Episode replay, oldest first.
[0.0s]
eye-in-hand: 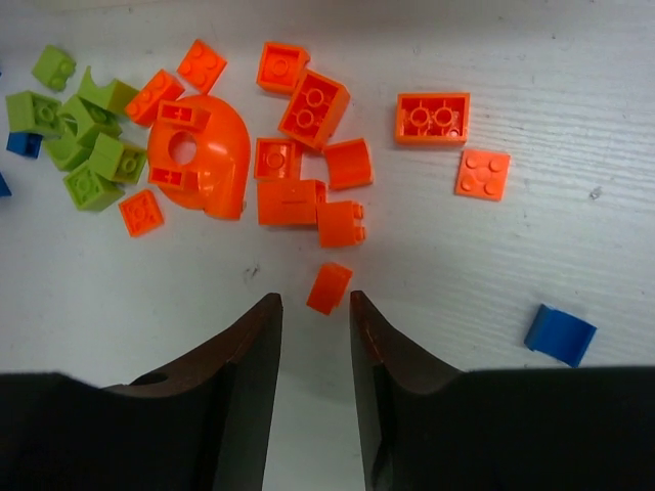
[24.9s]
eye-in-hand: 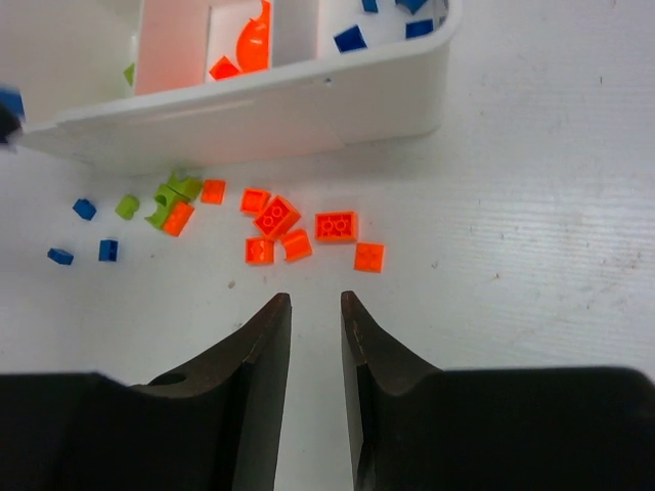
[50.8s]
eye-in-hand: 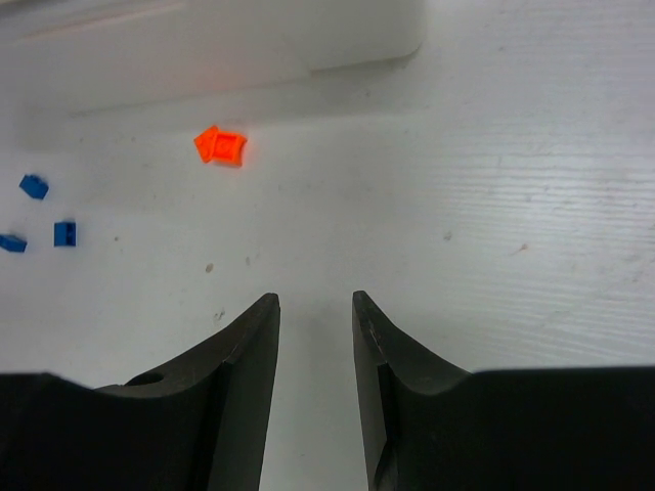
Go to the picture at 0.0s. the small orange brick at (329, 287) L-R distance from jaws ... right 5 millimetres
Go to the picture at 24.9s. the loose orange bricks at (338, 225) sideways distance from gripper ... right 11 millimetres
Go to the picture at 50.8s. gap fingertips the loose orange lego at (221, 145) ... 118 millimetres
